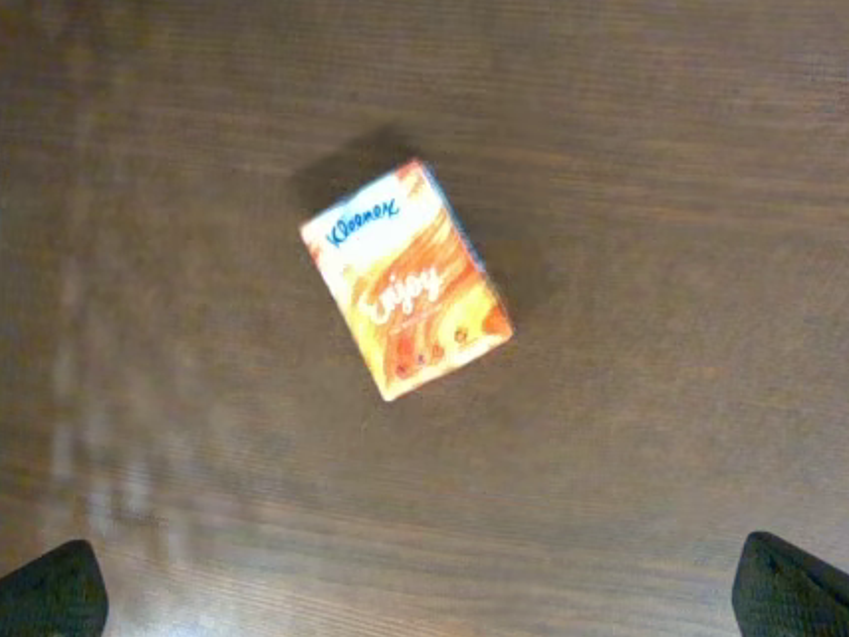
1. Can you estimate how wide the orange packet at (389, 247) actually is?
Something like 5.3 cm.
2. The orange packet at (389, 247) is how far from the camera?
I'd say 23.6 cm.
